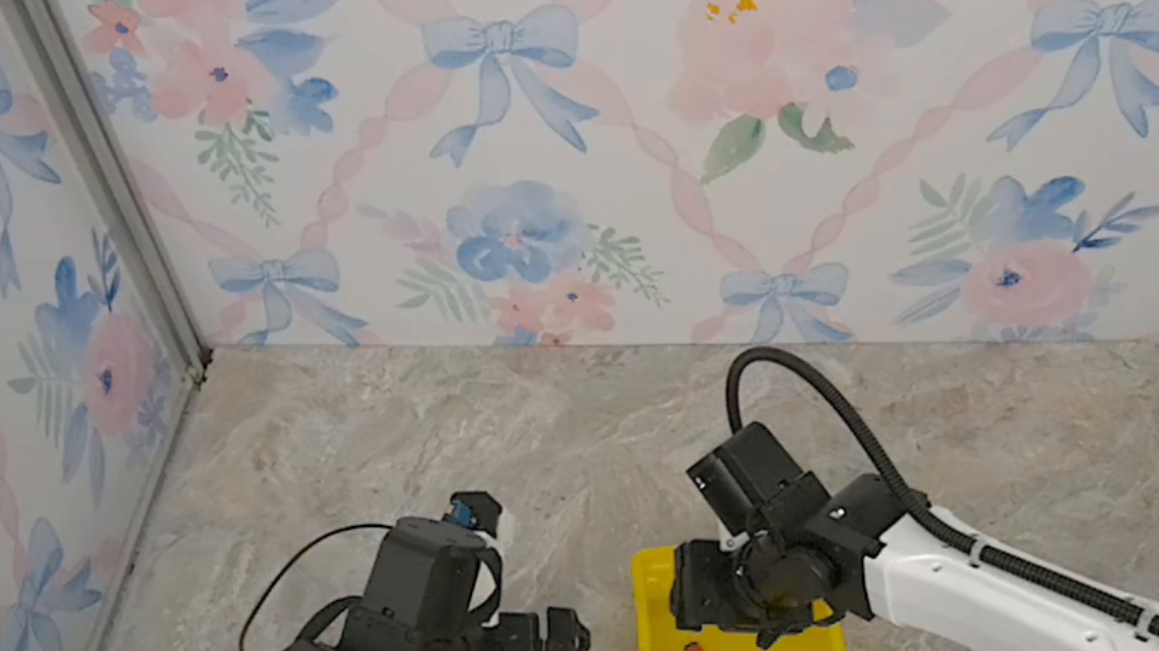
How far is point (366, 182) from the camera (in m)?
1.086
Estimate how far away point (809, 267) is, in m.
1.178
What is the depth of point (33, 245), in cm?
92.7
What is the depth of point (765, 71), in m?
0.994
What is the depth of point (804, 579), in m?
0.640
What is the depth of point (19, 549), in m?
0.926
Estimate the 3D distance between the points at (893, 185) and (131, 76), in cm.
74.8
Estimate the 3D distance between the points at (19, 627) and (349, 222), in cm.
50.2
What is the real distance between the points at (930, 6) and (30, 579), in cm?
95.1
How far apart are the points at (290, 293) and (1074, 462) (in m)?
0.881
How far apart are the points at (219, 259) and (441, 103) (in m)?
0.331
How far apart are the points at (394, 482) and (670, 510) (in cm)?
29.0
